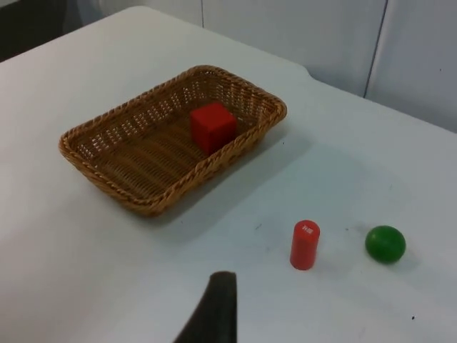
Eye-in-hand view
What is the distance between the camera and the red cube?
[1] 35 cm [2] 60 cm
[2]
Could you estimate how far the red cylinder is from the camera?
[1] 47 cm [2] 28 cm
[1]
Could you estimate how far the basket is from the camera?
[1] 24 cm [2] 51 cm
[2]
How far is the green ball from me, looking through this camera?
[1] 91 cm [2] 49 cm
[2]
